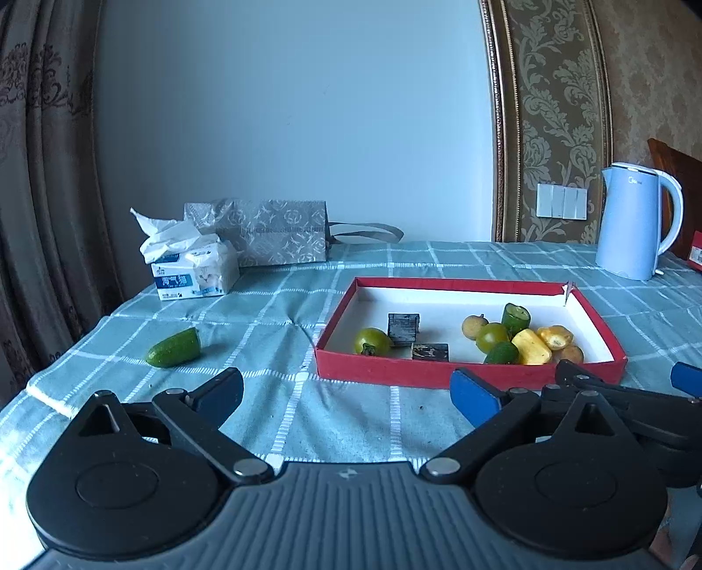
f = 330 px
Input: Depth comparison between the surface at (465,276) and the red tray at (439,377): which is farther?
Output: surface at (465,276)
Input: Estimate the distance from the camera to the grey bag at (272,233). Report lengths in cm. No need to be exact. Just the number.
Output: 61
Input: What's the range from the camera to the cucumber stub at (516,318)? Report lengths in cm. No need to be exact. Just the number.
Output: 32
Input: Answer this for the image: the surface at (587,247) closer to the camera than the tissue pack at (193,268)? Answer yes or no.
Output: No
